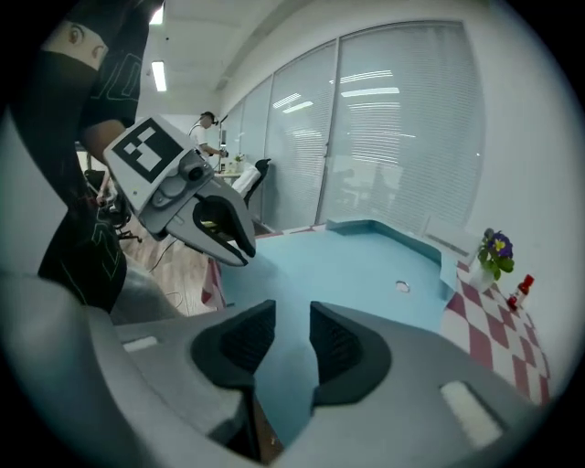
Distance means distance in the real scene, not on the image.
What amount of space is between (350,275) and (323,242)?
11.0 centimetres

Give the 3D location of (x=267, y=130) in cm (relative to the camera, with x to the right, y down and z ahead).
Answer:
(-36.4, -145.6, 165.4)

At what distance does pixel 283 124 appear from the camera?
140.0 cm

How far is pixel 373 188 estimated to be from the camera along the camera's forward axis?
880mm

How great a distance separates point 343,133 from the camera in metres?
0.933

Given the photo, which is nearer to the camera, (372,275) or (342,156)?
(372,275)

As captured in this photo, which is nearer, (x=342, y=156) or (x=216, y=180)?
(x=216, y=180)

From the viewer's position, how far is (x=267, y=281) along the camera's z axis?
188 mm

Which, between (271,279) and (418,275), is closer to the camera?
(271,279)

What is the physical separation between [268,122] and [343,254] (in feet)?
7.003

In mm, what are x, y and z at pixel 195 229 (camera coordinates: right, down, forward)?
(-101, -4, 124)

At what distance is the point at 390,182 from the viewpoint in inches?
30.64

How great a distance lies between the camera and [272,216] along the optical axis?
1.979 m

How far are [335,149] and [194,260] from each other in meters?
1.721

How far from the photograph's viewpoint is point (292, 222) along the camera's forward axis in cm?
165.2

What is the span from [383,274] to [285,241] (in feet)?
0.678

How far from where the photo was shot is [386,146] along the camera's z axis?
732 millimetres
